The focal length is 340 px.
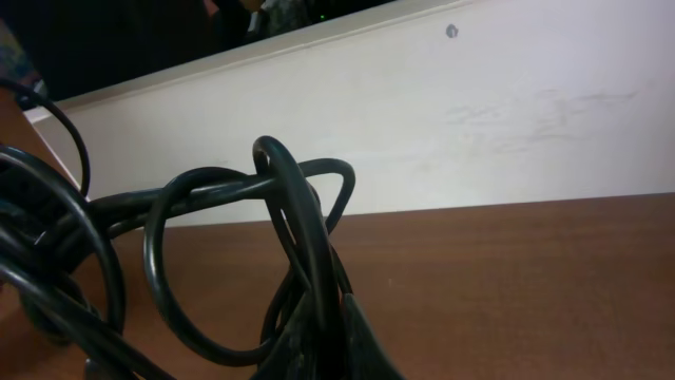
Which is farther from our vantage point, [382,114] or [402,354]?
[382,114]

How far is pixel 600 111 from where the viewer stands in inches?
20.88

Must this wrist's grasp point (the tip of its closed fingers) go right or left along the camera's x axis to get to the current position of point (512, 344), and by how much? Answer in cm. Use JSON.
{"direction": "right", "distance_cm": 22.4}

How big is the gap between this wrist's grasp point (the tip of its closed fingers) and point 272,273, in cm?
60.7

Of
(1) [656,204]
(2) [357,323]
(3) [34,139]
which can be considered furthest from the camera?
(3) [34,139]

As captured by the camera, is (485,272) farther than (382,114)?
No

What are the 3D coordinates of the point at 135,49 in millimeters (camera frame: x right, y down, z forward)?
(-446, -312, 759)

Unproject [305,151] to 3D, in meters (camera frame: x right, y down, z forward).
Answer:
(-0.061, -0.077, 0.712)

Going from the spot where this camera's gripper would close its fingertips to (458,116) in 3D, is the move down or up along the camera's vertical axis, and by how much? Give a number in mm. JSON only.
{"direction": "up", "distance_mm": 160}

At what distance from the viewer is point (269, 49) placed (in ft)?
2.04

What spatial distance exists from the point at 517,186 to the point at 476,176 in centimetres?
7.6

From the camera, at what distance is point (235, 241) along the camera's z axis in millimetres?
814

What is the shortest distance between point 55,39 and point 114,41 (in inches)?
6.80

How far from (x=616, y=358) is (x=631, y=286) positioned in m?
0.12

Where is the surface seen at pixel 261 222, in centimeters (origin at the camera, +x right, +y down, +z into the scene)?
(-18.4, 8.4, 85.4)

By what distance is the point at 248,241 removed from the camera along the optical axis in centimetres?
79.9

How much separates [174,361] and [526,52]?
2.418ft

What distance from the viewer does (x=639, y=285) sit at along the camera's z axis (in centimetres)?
44.9

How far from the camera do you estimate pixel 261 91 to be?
66.5 centimetres

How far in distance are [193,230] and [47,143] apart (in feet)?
1.49

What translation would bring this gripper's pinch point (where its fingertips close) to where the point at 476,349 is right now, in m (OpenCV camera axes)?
(0.182, 0.172, 0.342)

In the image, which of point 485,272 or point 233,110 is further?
point 233,110

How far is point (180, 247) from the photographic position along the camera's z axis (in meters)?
0.86

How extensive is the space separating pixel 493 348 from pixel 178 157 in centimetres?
74.3

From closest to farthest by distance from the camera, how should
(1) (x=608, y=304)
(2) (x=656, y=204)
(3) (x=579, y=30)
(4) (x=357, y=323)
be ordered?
(4) (x=357, y=323) → (1) (x=608, y=304) → (3) (x=579, y=30) → (2) (x=656, y=204)

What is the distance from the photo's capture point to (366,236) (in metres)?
0.69

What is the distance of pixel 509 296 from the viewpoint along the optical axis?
488mm
